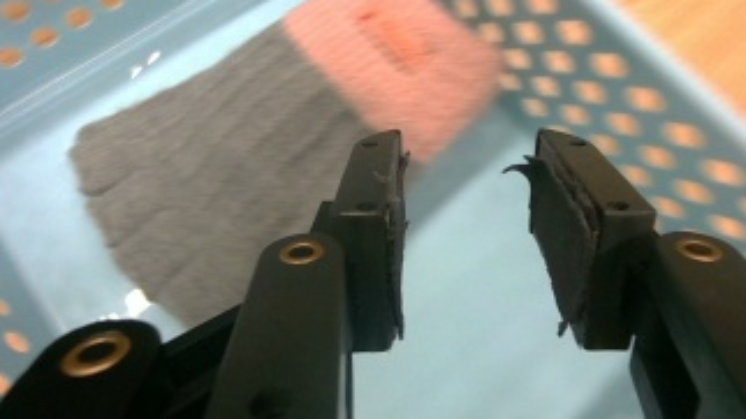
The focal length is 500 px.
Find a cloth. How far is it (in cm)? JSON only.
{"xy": [408, 79], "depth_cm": 18.8}
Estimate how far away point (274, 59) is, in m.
0.224
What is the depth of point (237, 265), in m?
0.194
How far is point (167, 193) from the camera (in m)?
0.203
